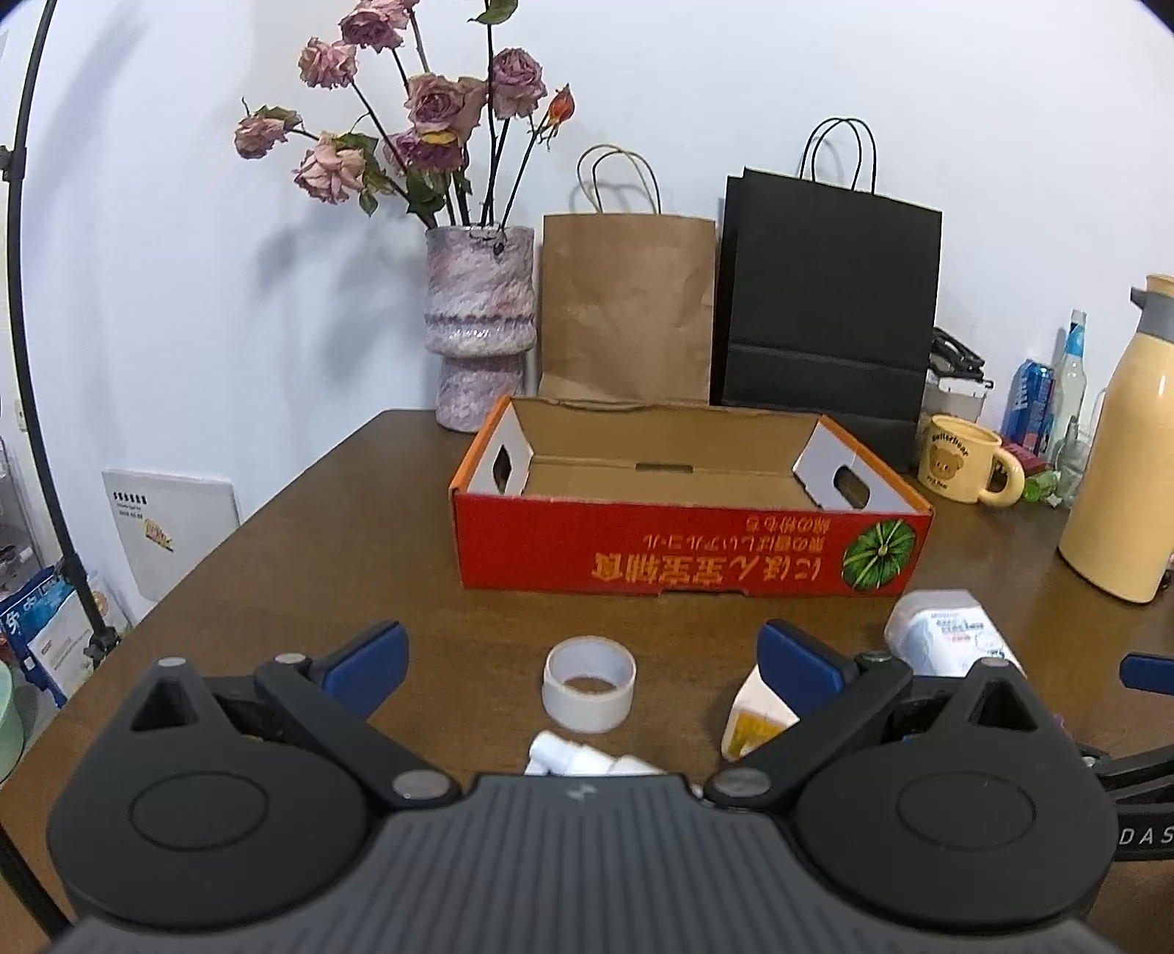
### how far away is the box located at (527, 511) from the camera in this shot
about 12.9 inches

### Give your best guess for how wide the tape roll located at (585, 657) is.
about 1.7 inches

